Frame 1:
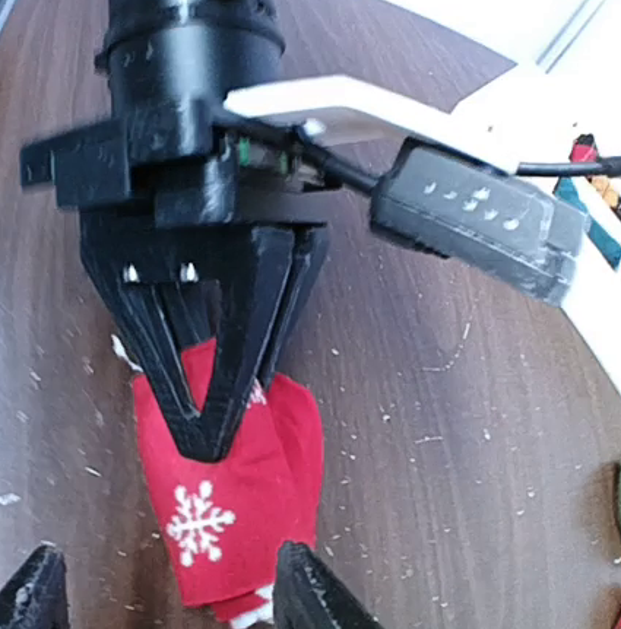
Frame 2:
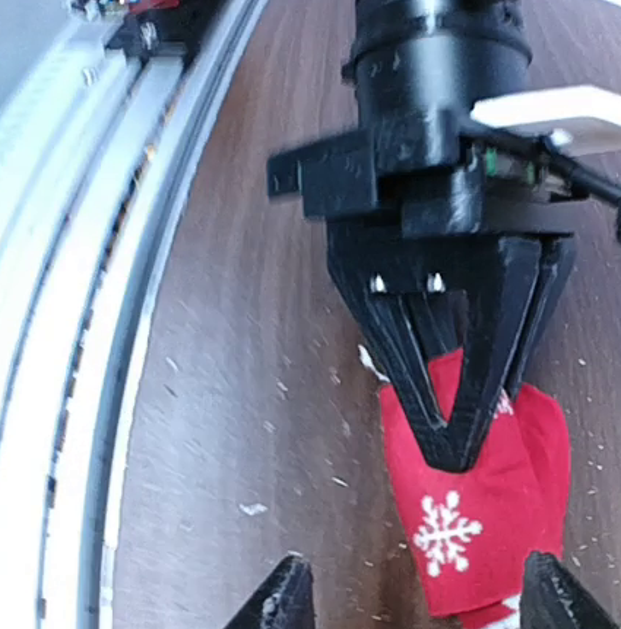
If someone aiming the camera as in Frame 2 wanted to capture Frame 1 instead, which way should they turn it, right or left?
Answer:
right
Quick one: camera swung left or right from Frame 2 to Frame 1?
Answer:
right
